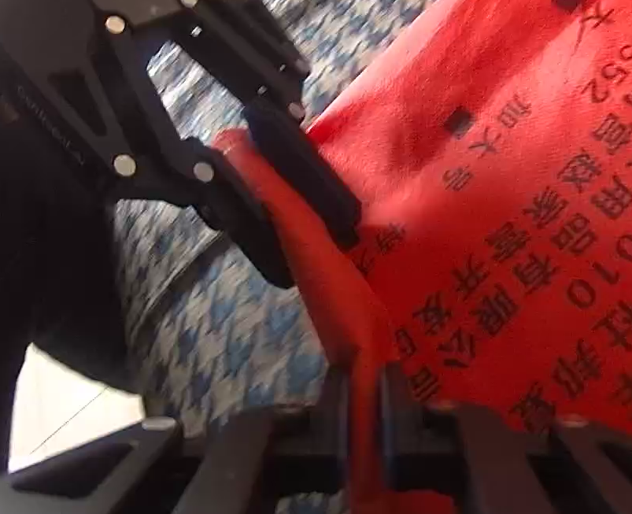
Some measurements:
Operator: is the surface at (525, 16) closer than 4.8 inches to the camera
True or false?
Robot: false
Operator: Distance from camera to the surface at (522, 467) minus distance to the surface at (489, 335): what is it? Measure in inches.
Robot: -3.6 inches
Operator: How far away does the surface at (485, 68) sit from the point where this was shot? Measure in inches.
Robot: 8.5 inches
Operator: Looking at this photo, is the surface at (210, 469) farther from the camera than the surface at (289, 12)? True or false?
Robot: false
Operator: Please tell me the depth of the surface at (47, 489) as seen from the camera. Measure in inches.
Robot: 2.7 inches
